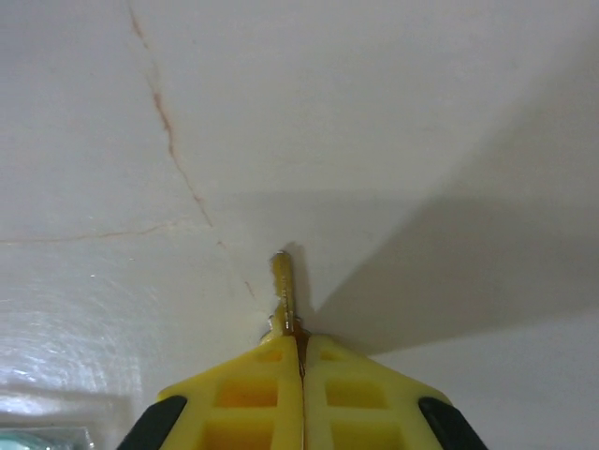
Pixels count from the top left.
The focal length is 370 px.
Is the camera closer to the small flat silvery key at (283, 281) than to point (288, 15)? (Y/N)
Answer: N
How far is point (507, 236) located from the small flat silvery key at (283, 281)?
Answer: Between point (507, 236) and the small flat silvery key at (283, 281), the distance is 50mm.
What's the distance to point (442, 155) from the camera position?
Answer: The camera sees point (442, 155) at a depth of 73mm.
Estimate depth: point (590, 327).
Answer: Relative to the camera, point (590, 327) sits at a depth of 80mm.
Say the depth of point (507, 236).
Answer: The distance from the camera to point (507, 236) is 76mm.
